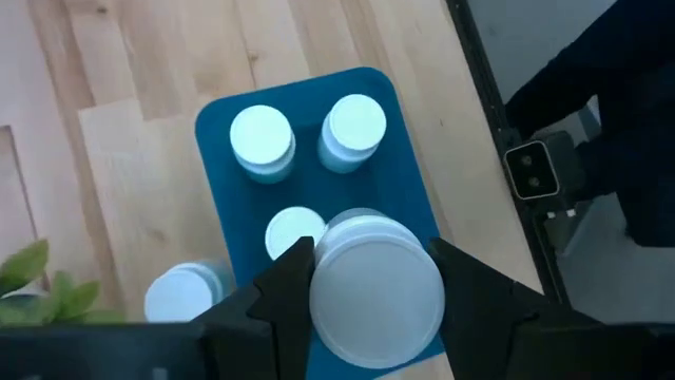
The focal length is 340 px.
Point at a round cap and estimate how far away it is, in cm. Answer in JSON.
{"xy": [261, 132], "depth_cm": 19.8}
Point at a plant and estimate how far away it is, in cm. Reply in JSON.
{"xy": [59, 307], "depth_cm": 15.1}
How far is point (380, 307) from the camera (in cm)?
8.4
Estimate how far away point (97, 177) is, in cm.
24.8
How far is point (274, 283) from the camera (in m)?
0.07
